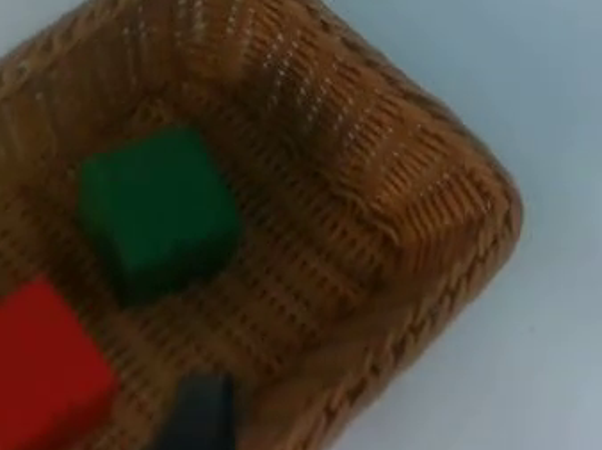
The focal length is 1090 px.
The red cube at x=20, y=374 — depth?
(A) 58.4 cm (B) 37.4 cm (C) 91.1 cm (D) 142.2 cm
(B) 37.4 cm
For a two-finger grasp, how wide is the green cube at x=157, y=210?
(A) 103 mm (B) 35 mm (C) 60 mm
(C) 60 mm
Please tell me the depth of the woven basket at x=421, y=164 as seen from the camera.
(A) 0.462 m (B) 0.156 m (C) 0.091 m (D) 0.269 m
(A) 0.462 m
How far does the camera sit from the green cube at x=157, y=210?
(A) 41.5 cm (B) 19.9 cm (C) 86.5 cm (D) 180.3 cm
(A) 41.5 cm
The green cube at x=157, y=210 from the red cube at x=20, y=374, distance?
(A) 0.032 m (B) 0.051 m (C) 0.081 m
(C) 0.081 m
